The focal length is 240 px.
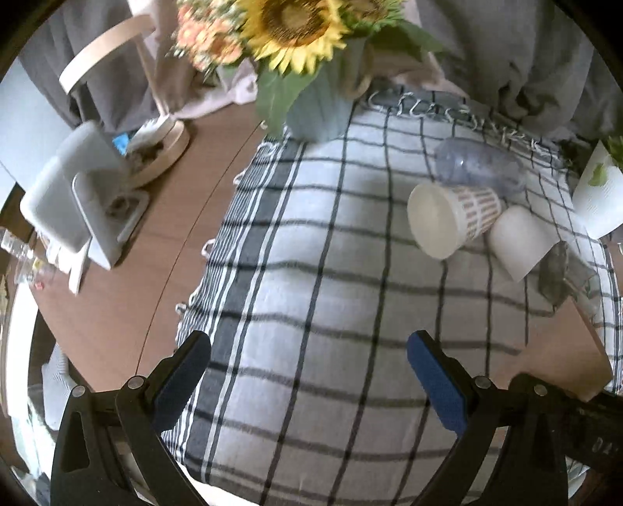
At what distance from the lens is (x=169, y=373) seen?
6.9 cm

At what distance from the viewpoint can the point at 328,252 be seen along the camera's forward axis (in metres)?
0.239

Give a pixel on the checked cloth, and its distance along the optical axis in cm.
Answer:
(312, 296), 22.2 cm

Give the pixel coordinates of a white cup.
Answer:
(520, 241)

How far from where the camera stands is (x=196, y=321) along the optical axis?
0.225 m

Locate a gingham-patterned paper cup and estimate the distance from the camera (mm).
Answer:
(454, 218), 173 mm

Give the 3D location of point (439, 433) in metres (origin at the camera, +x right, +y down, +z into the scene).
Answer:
(0.117, 0.154, 0.150)

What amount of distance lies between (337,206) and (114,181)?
31.0cm

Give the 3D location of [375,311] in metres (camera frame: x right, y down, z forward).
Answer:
(0.061, 0.044, 0.208)

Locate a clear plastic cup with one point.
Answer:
(477, 167)

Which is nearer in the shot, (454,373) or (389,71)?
(454,373)

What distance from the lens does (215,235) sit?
0.895 ft

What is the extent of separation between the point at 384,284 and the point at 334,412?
12.6 centimetres

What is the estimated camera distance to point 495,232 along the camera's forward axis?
194mm

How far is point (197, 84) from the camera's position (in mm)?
410

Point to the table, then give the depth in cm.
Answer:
(129, 273), 26.9 cm

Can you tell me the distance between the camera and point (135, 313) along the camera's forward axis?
0.240m

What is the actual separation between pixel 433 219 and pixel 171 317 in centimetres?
29.0

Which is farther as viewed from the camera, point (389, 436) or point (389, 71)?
point (389, 71)

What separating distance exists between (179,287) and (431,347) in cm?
25.8

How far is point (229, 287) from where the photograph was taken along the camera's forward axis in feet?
0.774

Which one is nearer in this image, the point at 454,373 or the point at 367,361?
the point at 454,373
